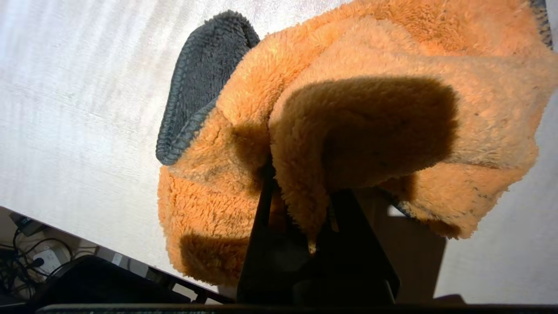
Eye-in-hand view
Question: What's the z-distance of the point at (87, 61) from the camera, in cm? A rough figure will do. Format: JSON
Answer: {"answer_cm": 15}

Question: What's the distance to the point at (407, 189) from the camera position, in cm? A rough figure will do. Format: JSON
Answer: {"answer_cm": 11}

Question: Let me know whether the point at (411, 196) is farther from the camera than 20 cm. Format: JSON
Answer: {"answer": false}

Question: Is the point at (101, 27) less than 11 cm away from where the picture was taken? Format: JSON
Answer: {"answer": false}

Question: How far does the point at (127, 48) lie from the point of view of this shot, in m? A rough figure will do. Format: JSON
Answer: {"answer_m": 0.14}

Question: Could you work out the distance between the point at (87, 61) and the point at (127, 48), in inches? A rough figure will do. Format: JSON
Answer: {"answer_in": 1}

